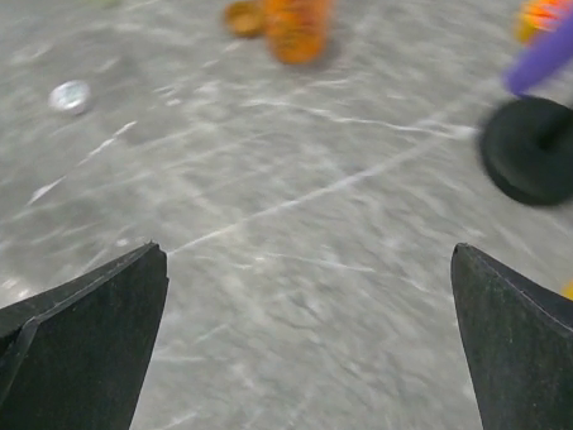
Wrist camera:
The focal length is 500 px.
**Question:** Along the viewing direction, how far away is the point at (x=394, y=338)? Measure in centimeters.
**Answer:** 40 cm

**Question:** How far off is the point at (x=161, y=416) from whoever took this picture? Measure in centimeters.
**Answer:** 39 cm

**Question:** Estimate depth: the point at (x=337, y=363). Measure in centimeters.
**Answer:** 40 cm

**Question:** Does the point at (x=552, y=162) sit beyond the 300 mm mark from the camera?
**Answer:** yes

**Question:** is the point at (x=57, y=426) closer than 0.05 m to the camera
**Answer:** no

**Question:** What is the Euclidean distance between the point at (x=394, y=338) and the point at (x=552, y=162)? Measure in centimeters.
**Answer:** 22 cm

